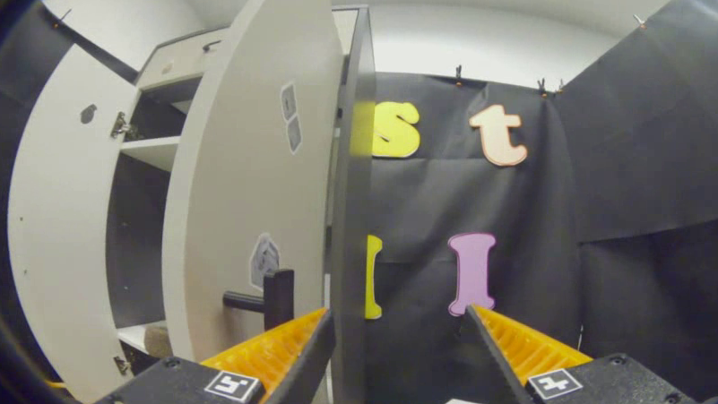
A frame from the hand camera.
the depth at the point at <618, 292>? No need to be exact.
Close to 0.53 m.
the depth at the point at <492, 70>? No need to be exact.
Close to 1.04 m.
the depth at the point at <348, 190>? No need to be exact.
Close to 0.36 m.
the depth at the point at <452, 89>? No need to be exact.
Close to 1.01 m.
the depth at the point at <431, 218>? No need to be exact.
Close to 0.83 m.
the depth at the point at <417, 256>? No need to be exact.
Close to 0.81 m.
